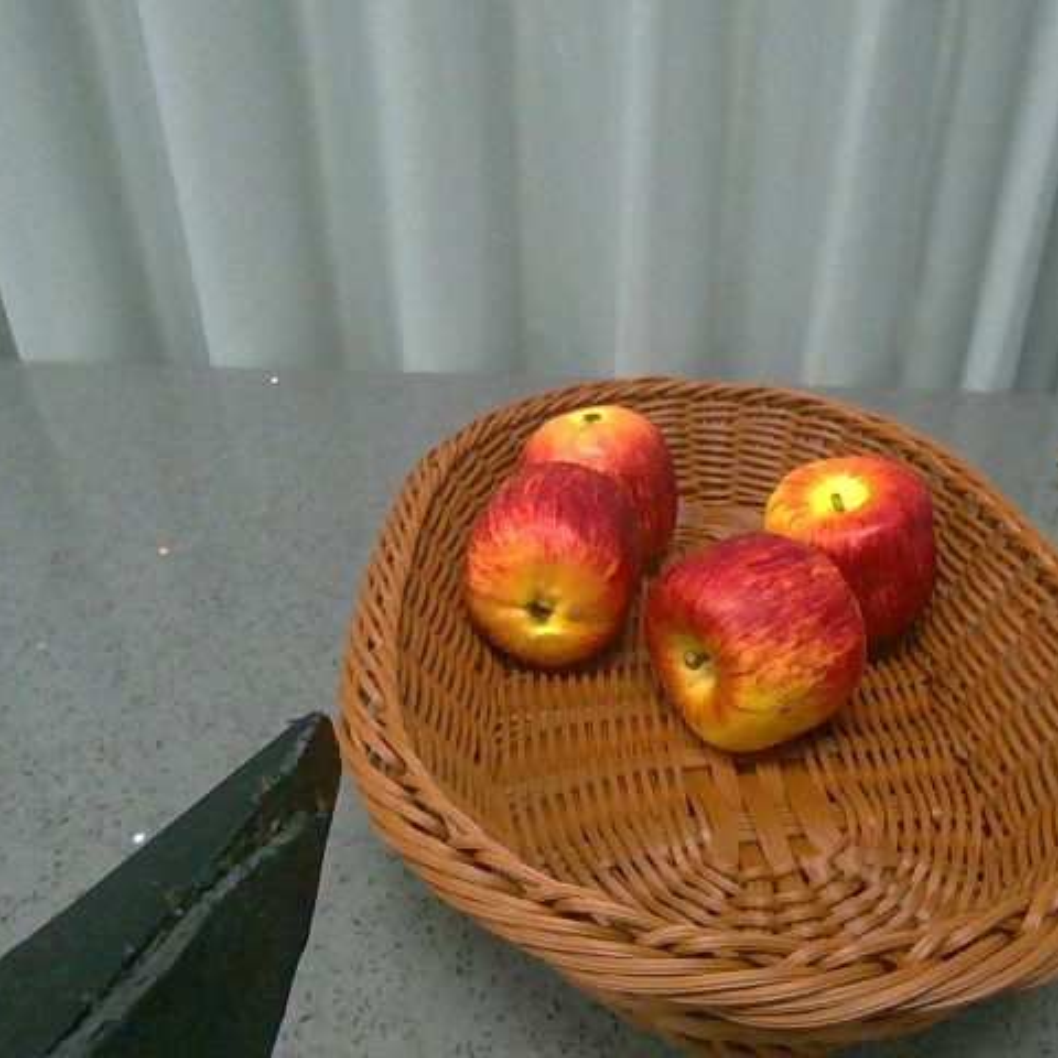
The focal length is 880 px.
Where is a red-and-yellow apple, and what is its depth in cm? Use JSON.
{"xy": [862, 508], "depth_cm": 31.4}
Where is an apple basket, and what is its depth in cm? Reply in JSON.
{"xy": [847, 882], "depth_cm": 24.8}
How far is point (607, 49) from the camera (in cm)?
55.9
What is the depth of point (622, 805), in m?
0.27
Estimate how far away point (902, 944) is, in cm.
16.9
